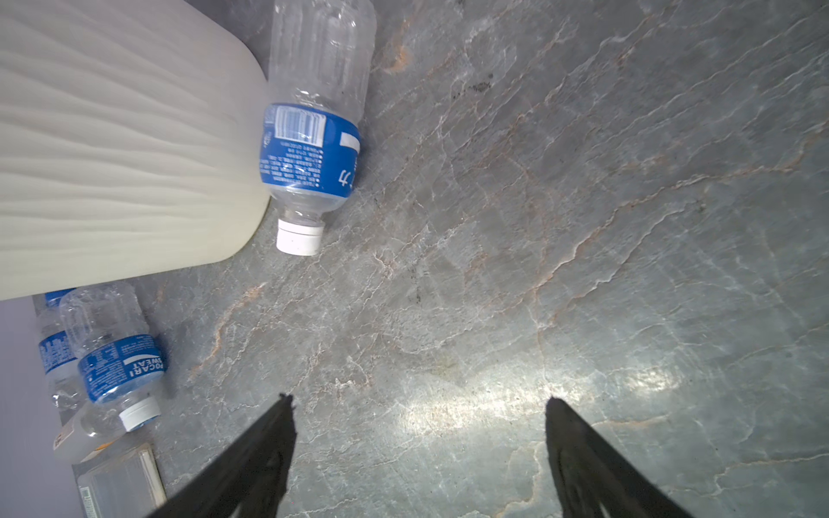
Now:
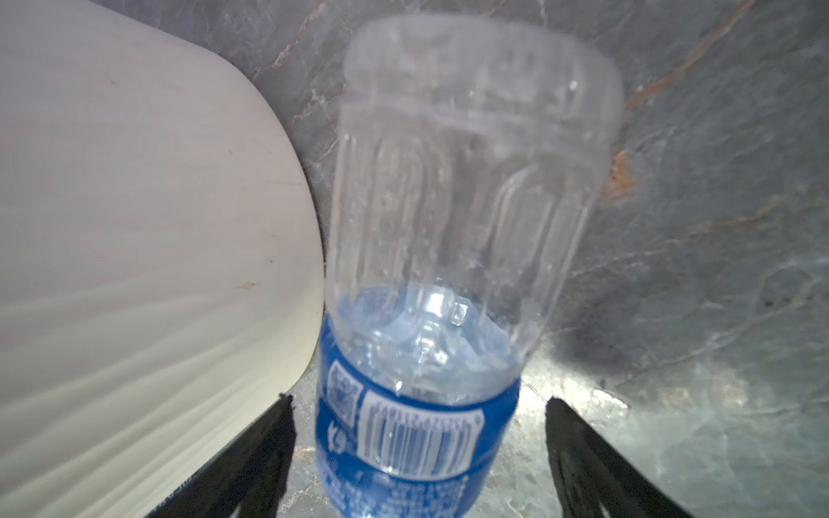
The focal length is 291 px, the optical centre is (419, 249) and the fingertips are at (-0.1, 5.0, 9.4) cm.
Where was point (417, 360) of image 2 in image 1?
[296, 82]
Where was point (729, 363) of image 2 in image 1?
[447, 129]
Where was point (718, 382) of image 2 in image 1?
[445, 139]
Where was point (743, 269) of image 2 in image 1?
[445, 85]
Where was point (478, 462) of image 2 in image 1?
[326, 143]
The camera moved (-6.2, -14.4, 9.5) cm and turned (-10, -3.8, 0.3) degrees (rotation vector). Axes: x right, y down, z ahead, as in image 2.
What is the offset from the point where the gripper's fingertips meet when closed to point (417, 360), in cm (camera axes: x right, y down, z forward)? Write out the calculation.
Same point in image 1: (296, 82)
Lens distortion: small, but non-square pixels can throw off triangulation
Depth ≈ 6.3 cm
Right of the camera = (x − centre x) × depth ÷ focal length = (417 − 419) × 6.3 ÷ 291 = 0.0 cm
Down from the camera = (y − centre y) × depth ÷ focal length = (360 − 249) × 6.3 ÷ 291 = 2.4 cm
From the fingertips = (right, down, depth) − fingertips = (0.0, 2.4, 6.3) − (-0.1, 5.0, 9.4) = (0.1, -2.6, -3.1) cm
If I closed now, would that point be between the fingertips? no
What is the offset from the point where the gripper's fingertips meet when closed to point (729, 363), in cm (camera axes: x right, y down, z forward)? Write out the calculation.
Same point in image 1: (447, 129)
Lens distortion: small, but non-square pixels can throw off triangulation
Depth ≈ 8.8 cm
Right of the camera ≈ 9.4 cm
Down from the camera ≈ 3.2 cm
From the fingertips = (right, down, depth) − fingertips = (9.4, 3.2, 8.8) − (-0.1, 5.0, 9.4) = (9.5, -1.8, -0.6) cm
If I closed now, would that point be between the fingertips? no
